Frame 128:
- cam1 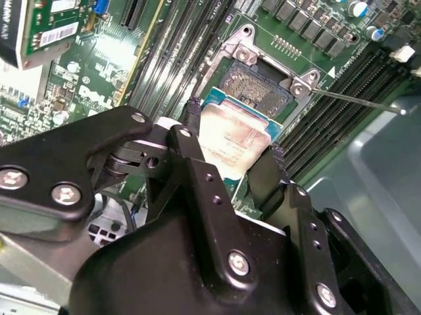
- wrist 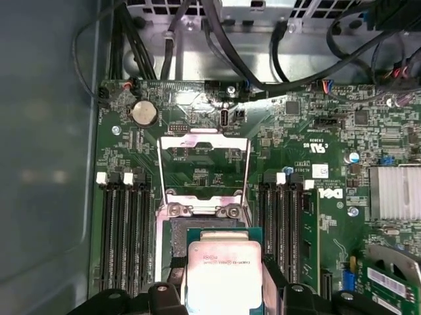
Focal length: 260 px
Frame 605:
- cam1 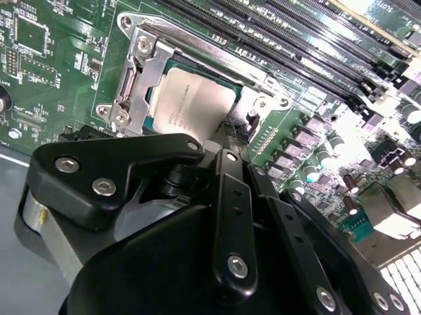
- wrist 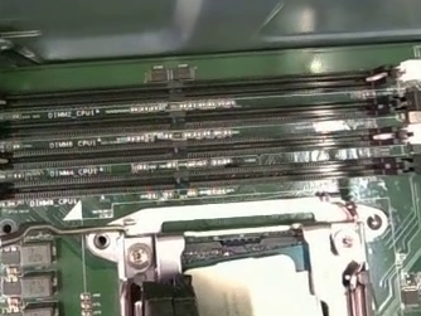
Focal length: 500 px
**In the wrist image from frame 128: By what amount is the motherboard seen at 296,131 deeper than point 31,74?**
7.8 cm.

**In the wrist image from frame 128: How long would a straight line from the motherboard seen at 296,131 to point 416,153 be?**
10.2 cm.

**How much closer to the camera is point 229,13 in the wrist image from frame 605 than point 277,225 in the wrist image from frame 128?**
6.4 cm.

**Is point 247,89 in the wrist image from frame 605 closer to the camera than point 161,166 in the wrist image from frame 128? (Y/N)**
Y.

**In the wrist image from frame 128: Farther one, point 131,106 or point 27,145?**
Point 131,106.

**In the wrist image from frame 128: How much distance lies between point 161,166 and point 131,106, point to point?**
5.5 cm.

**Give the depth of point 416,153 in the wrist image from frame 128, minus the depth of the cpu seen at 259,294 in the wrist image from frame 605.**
4.4 cm.

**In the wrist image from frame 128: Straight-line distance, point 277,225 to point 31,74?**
19.1 cm.

